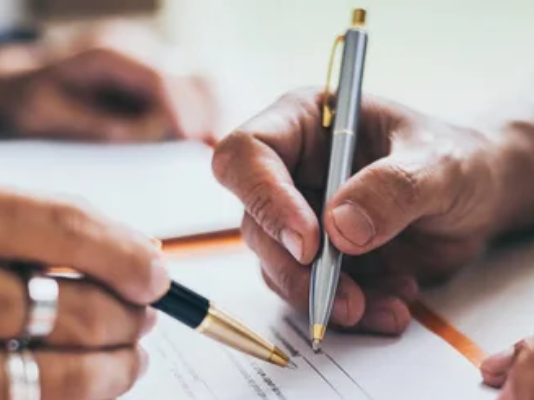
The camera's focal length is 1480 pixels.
<question>So how long's the pen clip at (x=331, y=86) (mm)? Return JSON.</question>
<answer>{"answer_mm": 35}</answer>
<question>Report the longest visible dimension of the silver ballpoint pen at (x=337, y=166). In mm, please. Return JSON.</question>
<answer>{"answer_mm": 125}</answer>
<question>closer one? the silver ring at (x=23, y=382) / the silver ballpoint pen at (x=337, y=166)
Return JSON.</question>
<answer>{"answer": "silver ring"}</answer>
<question>Estimate depth: the pen clip at (x=331, y=86). In mm, please. Return JSON.</question>
<answer>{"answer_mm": 575}</answer>
